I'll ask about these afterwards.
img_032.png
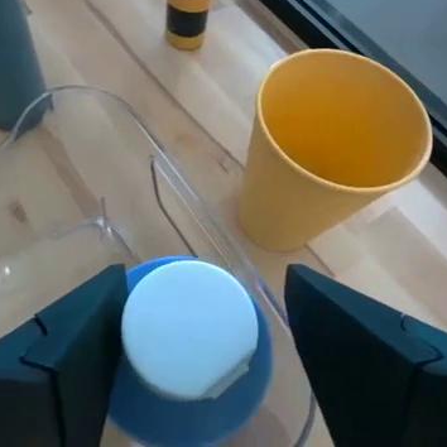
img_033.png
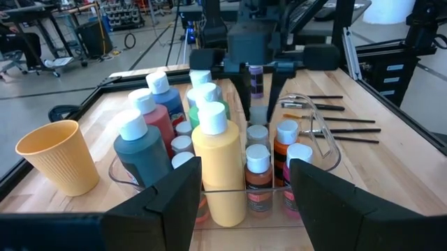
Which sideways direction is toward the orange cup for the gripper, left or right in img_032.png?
Right.
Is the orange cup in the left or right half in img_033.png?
Left.
